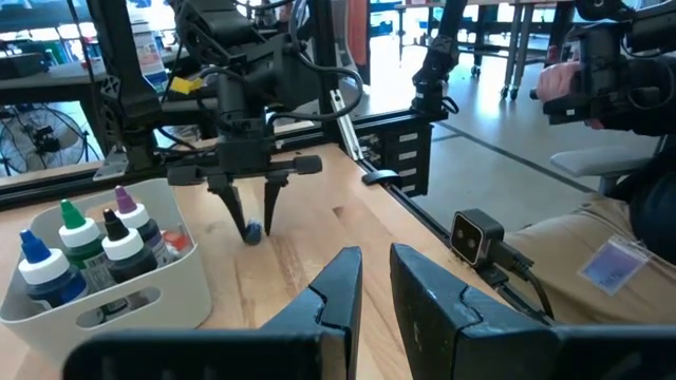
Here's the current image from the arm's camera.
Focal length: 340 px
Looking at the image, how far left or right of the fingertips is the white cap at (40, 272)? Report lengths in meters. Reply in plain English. The lateral shift required before the jaws line up with the white cap at (40, 272) is 0.239 metres to the left.
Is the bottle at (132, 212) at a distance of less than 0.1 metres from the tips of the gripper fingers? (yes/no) no
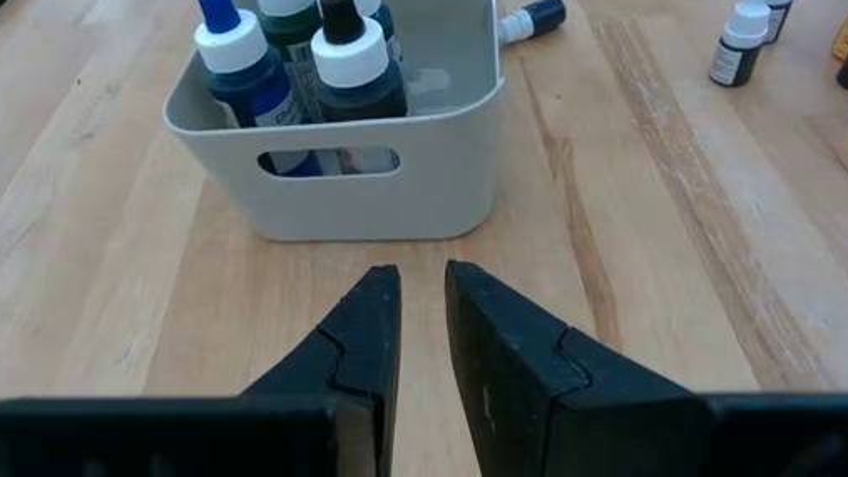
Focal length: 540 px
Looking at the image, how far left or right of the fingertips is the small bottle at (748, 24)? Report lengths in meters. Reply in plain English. The lateral shift required before the jaws line up with the small bottle at (748, 24) is 0.170 metres to the right.
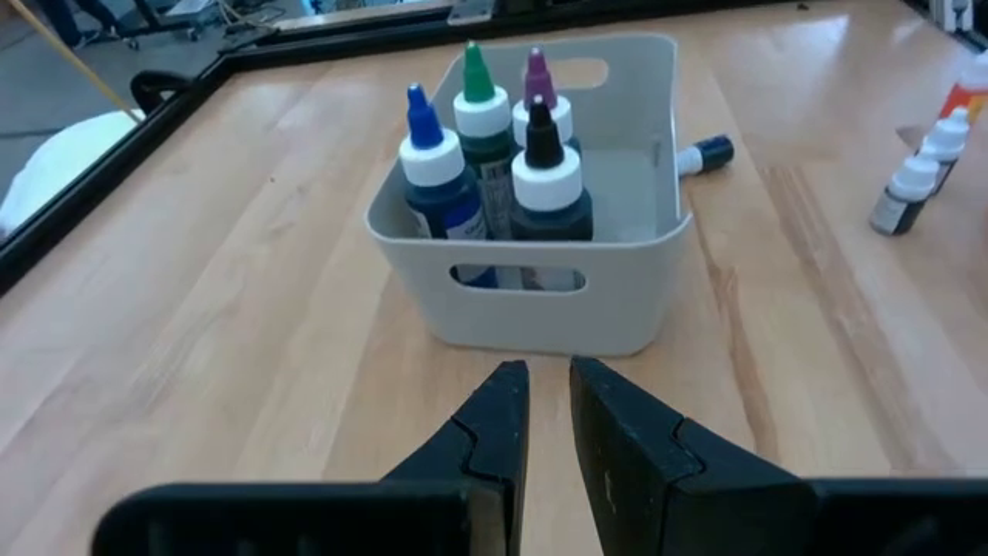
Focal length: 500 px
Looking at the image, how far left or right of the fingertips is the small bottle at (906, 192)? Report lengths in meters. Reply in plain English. The lateral shift required before the jaws line up with the small bottle at (906, 192) is 0.197 metres to the right.
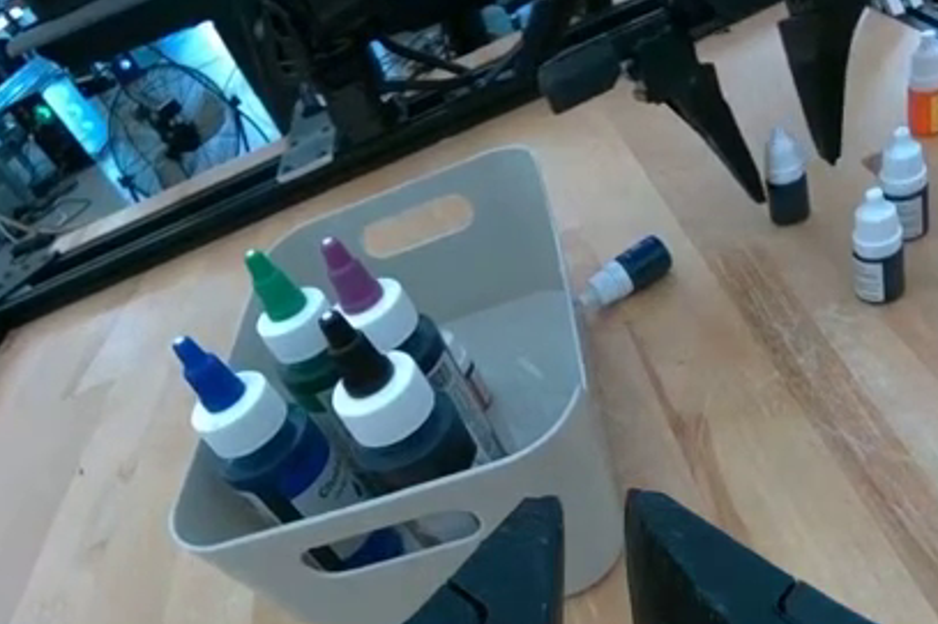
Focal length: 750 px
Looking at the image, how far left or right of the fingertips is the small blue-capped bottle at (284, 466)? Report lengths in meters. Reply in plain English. The lateral shift required before the jaws line up with the small blue-capped bottle at (284, 466) is 0.084 metres to the left.
